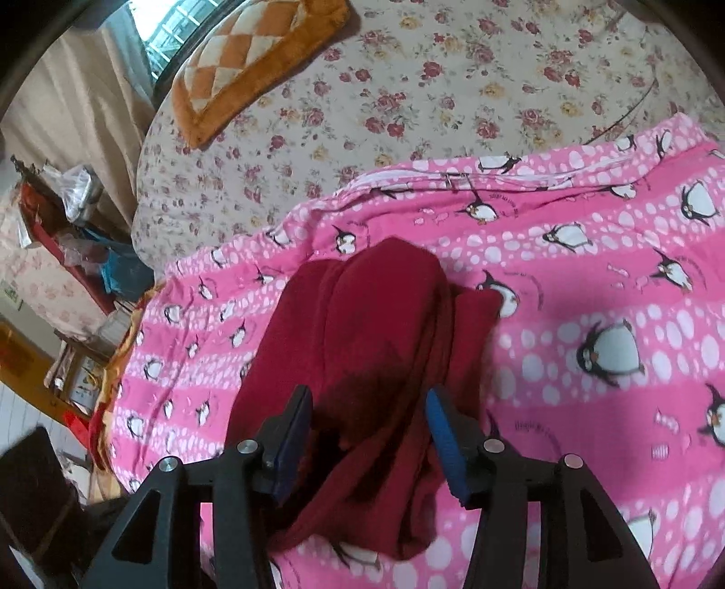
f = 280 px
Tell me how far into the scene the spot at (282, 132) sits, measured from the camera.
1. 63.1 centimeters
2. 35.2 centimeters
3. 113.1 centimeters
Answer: 2. 35.2 centimeters
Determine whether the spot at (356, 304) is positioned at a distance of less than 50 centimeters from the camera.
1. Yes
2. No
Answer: 1. Yes
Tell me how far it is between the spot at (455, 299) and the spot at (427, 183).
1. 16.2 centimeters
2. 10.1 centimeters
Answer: 1. 16.2 centimeters
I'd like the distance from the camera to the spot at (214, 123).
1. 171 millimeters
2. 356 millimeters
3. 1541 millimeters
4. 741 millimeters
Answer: 2. 356 millimeters
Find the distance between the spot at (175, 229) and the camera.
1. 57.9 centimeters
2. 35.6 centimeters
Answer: 1. 57.9 centimeters
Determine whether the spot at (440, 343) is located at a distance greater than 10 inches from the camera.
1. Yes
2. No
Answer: 2. No
